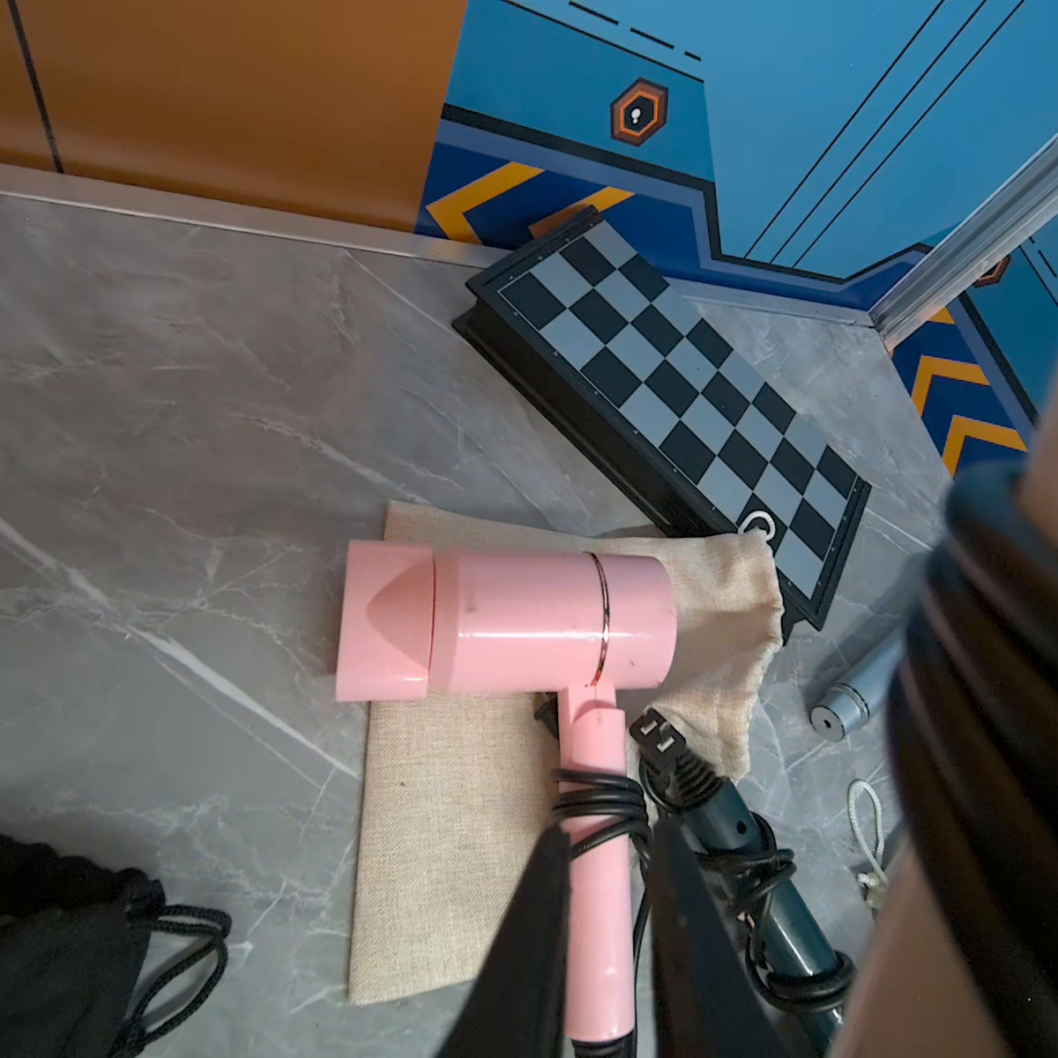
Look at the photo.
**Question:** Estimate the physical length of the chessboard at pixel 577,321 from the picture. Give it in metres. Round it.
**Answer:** It measures roughly 0.32 metres.

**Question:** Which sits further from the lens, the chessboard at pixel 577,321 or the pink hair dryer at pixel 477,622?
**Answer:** It's the chessboard.

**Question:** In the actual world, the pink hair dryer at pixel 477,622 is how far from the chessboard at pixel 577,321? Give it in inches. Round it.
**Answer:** About 9 inches apart.

